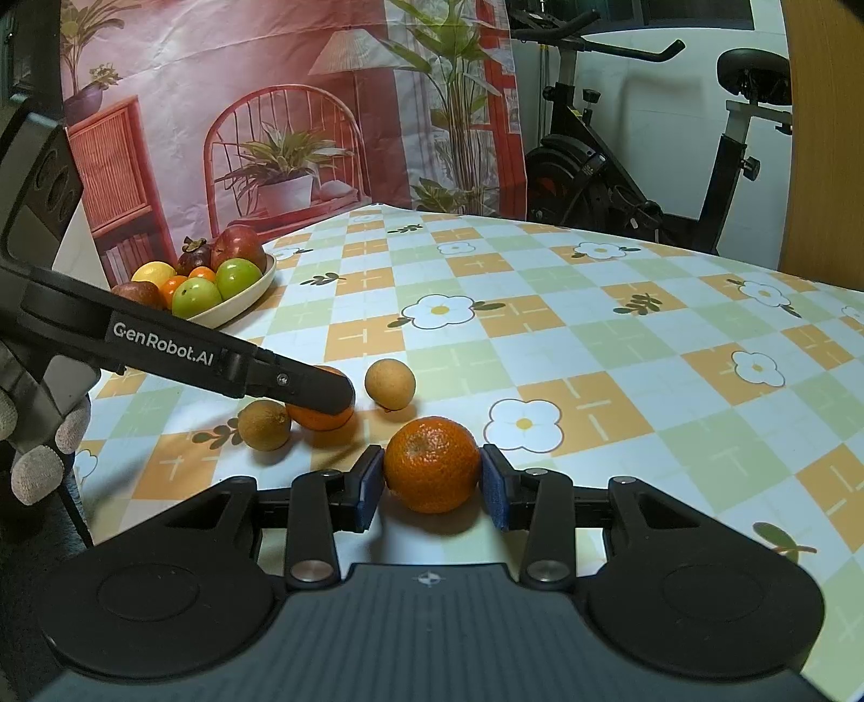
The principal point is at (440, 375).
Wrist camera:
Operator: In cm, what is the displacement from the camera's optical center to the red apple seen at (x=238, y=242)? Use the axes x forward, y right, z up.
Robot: 35.8, -18.9, 11.4
